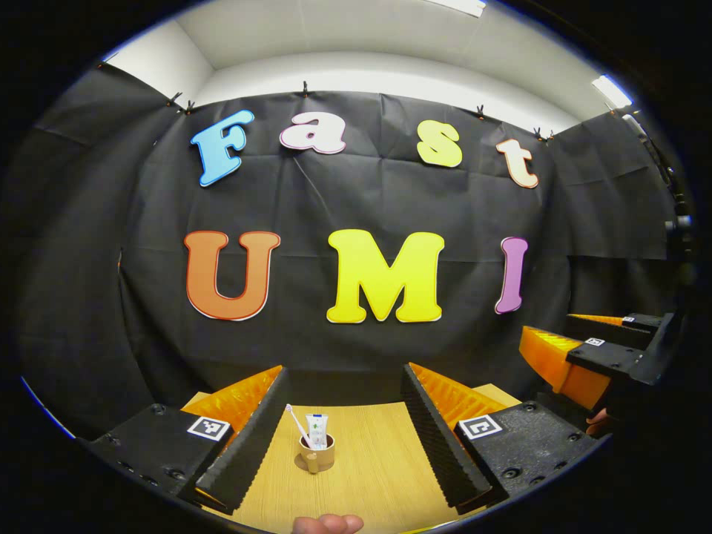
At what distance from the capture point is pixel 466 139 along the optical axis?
65.3 cm

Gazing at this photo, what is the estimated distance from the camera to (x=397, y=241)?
61.1 cm

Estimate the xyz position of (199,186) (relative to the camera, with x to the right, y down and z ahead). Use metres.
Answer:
(-0.475, -0.283, 0.572)

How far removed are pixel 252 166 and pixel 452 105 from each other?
772 millimetres

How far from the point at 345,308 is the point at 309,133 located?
59.6 centimetres

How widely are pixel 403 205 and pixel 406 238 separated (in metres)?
0.104

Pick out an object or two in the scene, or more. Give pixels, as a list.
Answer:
- cup [316,457]

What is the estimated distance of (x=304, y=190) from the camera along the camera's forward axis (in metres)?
0.606

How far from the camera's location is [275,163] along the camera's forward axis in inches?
23.76

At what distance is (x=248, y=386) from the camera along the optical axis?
105 mm

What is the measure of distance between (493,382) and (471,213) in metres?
0.660

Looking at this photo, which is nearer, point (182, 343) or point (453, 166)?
point (182, 343)

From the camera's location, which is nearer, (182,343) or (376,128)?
(182,343)

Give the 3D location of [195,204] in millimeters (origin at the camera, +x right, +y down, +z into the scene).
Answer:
(-476, -216, 566)

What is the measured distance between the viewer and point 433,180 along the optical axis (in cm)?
63.3

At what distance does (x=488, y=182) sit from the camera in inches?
25.70

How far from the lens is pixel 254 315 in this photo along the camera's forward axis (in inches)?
22.50
